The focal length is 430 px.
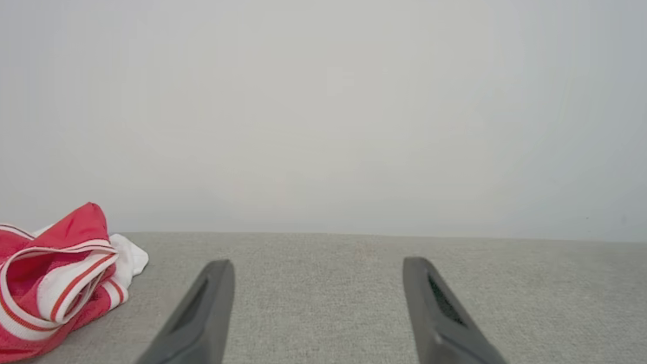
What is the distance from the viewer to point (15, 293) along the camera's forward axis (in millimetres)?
258

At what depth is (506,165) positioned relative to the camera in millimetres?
624

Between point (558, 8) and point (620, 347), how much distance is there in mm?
436

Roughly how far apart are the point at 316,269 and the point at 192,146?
11.27 inches

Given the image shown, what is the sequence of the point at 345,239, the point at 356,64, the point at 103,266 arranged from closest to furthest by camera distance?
1. the point at 103,266
2. the point at 345,239
3. the point at 356,64

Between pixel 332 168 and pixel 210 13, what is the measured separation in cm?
24.8

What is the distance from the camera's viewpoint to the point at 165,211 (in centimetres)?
59.9

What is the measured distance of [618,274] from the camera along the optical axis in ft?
1.21

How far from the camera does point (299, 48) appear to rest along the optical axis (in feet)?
1.75

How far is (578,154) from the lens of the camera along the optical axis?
0.63m

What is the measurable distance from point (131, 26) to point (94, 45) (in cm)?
5.0

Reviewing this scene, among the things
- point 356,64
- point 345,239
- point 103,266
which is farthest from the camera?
point 356,64

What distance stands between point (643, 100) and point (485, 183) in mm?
253

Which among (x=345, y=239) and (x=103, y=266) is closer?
(x=103, y=266)

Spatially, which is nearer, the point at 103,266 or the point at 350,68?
the point at 103,266

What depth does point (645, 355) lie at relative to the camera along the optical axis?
0.913 ft

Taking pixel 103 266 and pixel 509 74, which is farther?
pixel 509 74

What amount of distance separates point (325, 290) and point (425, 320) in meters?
0.27

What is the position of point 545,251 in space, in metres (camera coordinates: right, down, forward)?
(0.213, 0.067, 0.403)

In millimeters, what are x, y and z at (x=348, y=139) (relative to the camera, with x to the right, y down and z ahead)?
(33, -57, 586)

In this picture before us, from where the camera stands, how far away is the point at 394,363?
27.3 cm

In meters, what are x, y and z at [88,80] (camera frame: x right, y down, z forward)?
(-0.287, -0.124, 0.524)

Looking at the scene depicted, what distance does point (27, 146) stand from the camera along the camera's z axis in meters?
0.55
